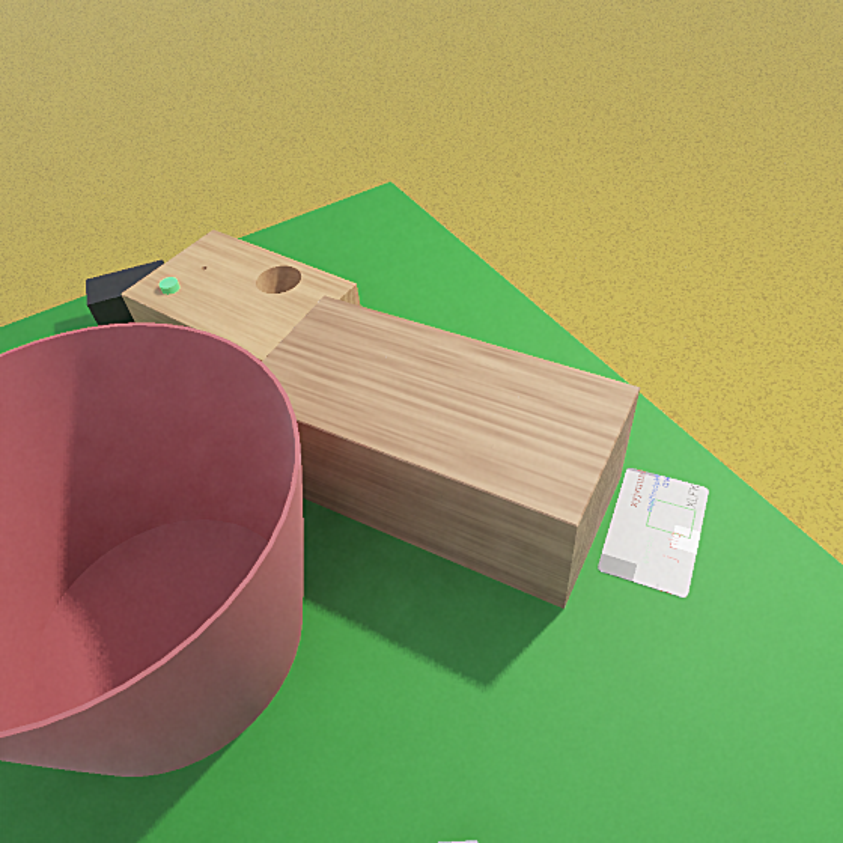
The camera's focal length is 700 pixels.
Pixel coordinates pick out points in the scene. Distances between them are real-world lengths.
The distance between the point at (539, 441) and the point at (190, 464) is 22.3 cm.
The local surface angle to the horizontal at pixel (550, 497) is 0°.
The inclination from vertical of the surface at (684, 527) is 90°.
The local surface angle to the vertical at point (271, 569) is 10°.
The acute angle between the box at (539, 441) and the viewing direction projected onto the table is 57°.
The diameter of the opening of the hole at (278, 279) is 3.5 cm.
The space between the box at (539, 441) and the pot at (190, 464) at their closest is 1.9 cm.
